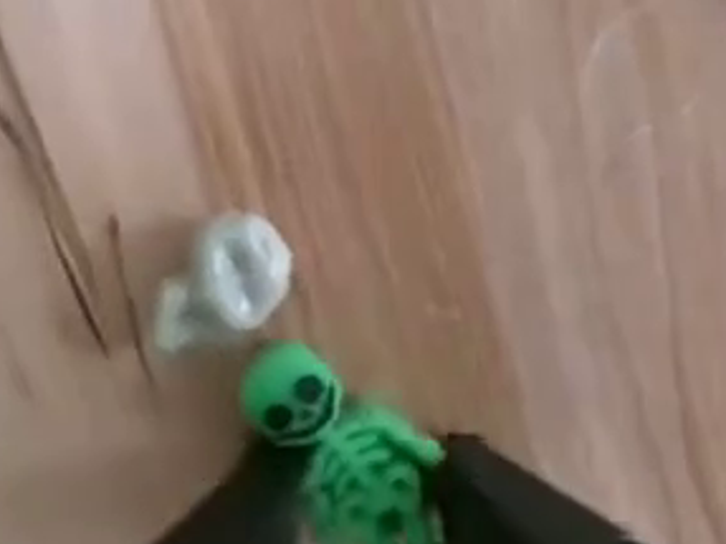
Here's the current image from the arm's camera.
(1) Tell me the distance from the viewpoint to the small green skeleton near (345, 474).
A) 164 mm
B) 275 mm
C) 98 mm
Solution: C)
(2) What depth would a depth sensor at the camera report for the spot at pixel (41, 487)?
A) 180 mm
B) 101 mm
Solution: B)
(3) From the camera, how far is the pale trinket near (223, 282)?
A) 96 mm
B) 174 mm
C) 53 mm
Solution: A)
